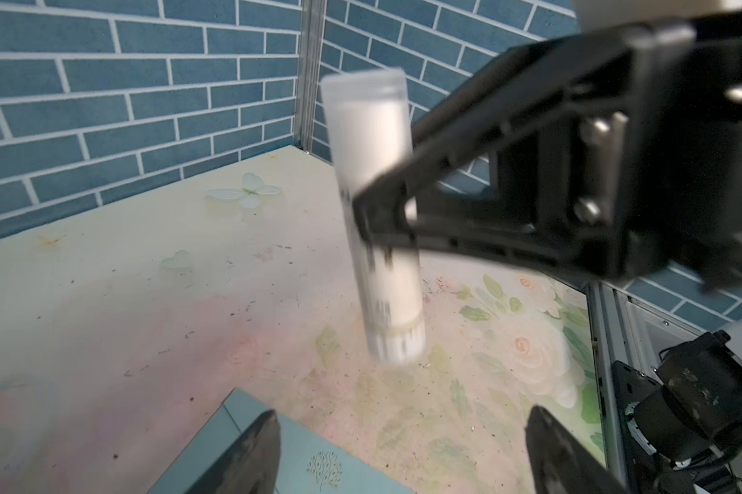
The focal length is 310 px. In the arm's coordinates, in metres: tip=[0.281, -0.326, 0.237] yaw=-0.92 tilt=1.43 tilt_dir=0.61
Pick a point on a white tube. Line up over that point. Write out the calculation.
White tube: pixel (370, 138)
Where the gripper would land: below the picture
Offset right in the picture: about -0.024 m
Offset up in the picture: about 0.041 m
Picture right, in the arm's axes = (cos(yaw), sin(yaw)) = (cos(-0.92), sin(-0.92)) = (0.606, -0.796)
Picture up, in the arm's axes = (-sin(yaw), cos(yaw)) = (0.796, 0.606)
Move = offset right * picture right + offset up * picture up = -0.024 * (0.606, -0.796) + 0.041 * (0.796, 0.606) = (0.018, 0.044) m
New position = tip + move = (0.281, -0.326) + (0.018, 0.044) = (0.299, -0.282) m
Distance to move = sqrt(0.018^2 + 0.044^2) = 0.048 m
Lined up already (within 0.02 m)? 0.048 >= 0.02, so no
